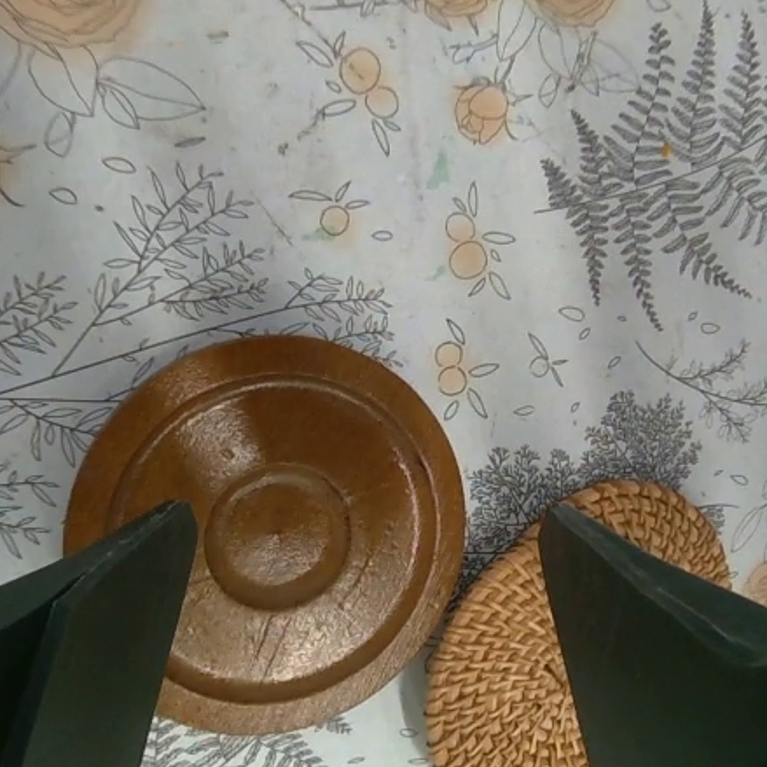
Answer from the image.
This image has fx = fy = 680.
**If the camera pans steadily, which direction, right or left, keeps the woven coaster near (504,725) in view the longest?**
right

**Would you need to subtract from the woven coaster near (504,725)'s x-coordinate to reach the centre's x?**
yes

